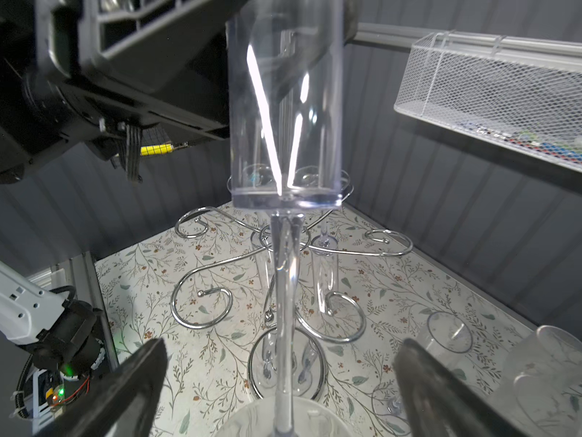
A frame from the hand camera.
**Question:** From this vantage point, how far off is pixel x=52, y=387?
Options: 0.239 metres | 0.429 metres
**Answer:** 0.429 metres

**Question:** I'm trying to figure out if pixel x=295, y=95 or pixel x=408, y=297 is closer to the camera. Which?
Options: pixel x=408, y=297 | pixel x=295, y=95
**Answer:** pixel x=295, y=95

**Question:** Tell which is farther away: pixel x=102, y=296 or pixel x=195, y=119.
Options: pixel x=195, y=119 | pixel x=102, y=296
**Answer:** pixel x=102, y=296

**Question:** Estimate the camera's range to pixel x=51, y=377.
Options: 0.444 metres | 0.768 metres
**Answer:** 0.444 metres

**Question:** depth of pixel x=381, y=159
Options: 1.636 metres | 1.082 metres | 0.715 metres
**Answer:** 0.715 metres

**Question:** Using depth, how far is pixel x=51, y=377 from pixel x=408, y=297?
Options: 0.386 metres | 0.748 metres
**Answer:** 0.748 metres

